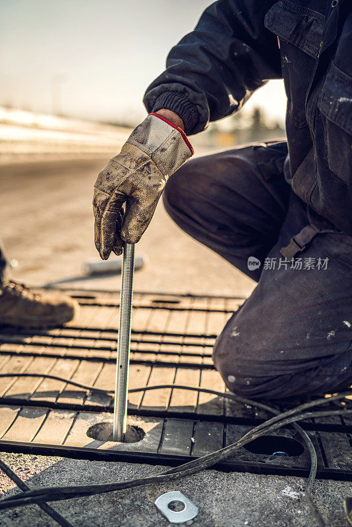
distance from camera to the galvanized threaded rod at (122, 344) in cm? about 105.9 centimeters
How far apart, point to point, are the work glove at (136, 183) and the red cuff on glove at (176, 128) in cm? about 11.0 centimeters
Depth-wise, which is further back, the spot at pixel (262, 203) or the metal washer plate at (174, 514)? the spot at pixel (262, 203)
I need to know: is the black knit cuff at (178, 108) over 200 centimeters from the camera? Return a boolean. false
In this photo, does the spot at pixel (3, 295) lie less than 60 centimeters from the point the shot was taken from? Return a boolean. false
